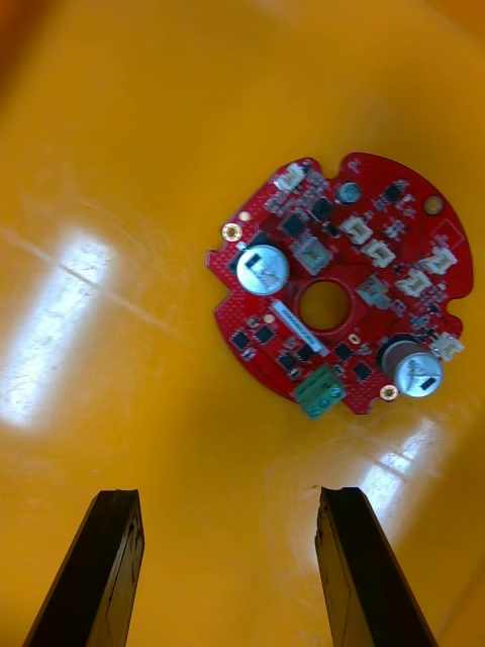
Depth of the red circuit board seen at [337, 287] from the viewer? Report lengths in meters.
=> 0.144 m
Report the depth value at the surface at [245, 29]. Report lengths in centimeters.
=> 13.7 cm
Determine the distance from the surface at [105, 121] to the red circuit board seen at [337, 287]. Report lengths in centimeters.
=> 10.1 cm
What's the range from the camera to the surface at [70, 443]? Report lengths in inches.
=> 5.9 in
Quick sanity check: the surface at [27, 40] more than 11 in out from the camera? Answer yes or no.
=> No
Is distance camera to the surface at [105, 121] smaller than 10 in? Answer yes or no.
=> Yes
